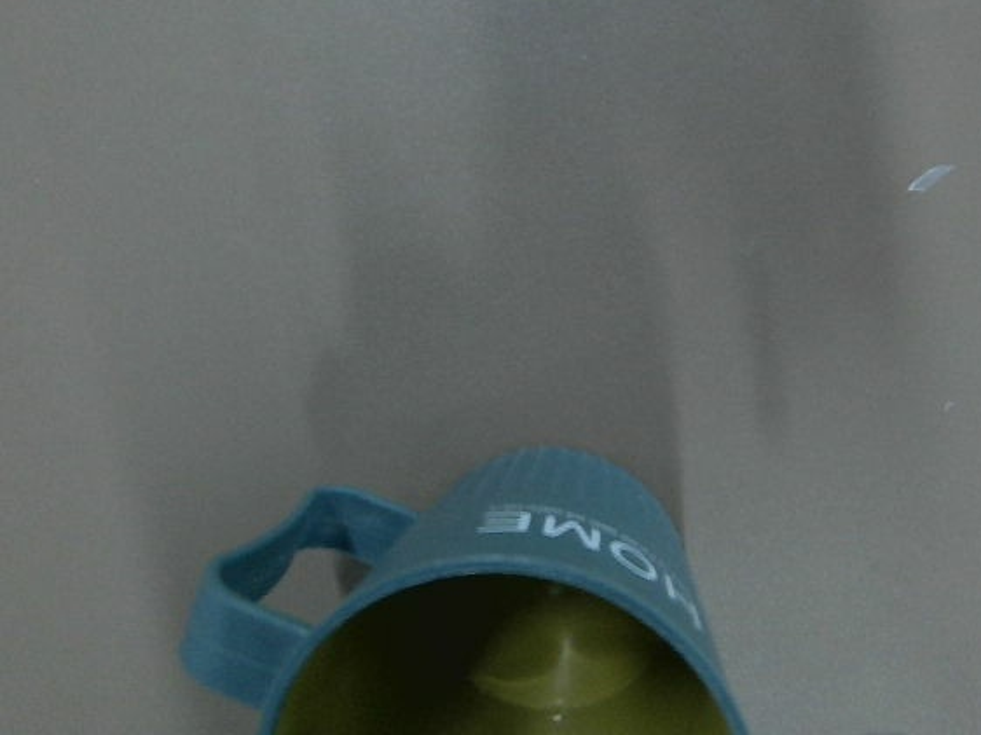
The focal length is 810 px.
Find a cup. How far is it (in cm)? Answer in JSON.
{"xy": [529, 604], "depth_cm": 22.7}
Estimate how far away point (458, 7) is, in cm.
21.8
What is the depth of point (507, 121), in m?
0.219
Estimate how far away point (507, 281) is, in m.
0.222
